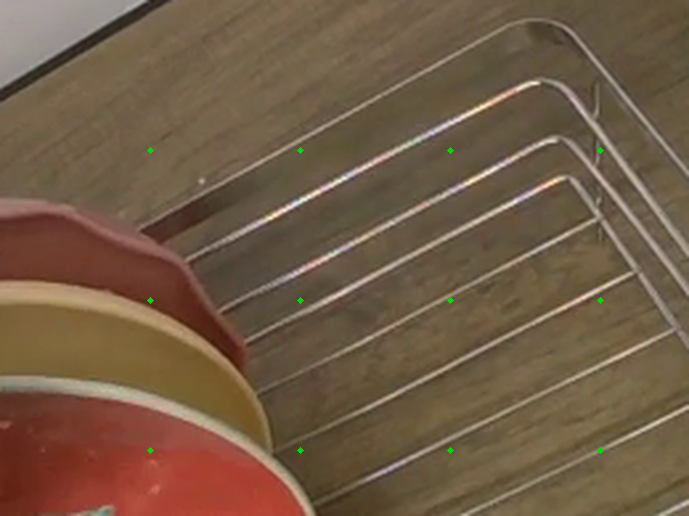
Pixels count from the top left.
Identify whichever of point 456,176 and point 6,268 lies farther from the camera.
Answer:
The more distant is point 456,176.
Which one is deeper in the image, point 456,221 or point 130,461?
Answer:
The more distant is point 456,221.
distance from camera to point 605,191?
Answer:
48.5 centimetres from the camera.
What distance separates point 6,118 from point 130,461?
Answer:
roughly 42.4 centimetres
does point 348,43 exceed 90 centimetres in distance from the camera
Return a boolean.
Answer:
false
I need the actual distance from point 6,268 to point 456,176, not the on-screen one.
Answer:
I'd say 23.7 centimetres.
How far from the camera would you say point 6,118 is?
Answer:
68.0 centimetres.
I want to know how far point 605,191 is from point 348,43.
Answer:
About 18.7 centimetres.
